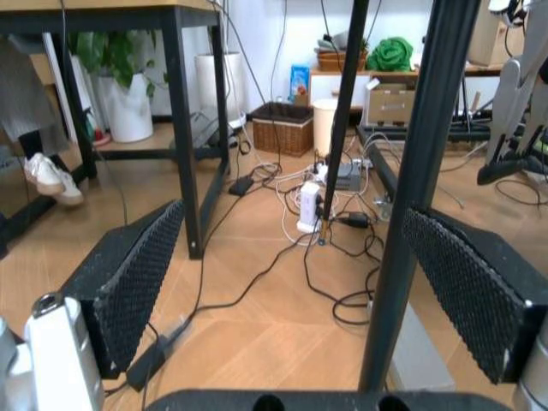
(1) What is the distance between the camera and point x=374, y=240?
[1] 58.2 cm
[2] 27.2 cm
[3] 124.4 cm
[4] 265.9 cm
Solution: [3] 124.4 cm
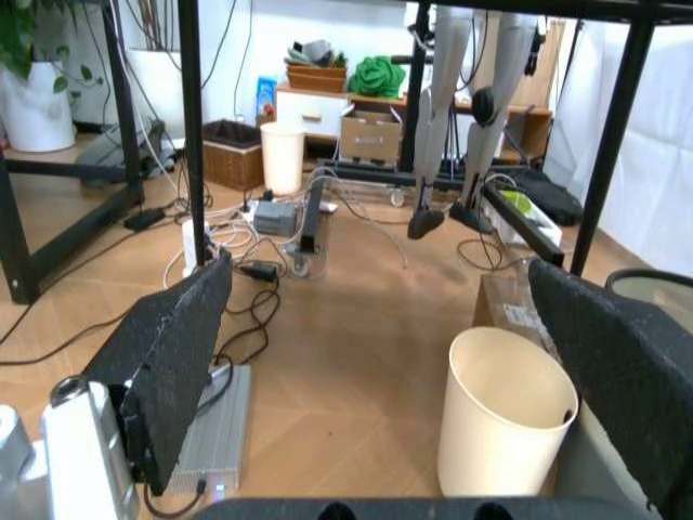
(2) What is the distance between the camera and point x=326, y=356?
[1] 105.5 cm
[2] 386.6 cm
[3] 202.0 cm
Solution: [1] 105.5 cm
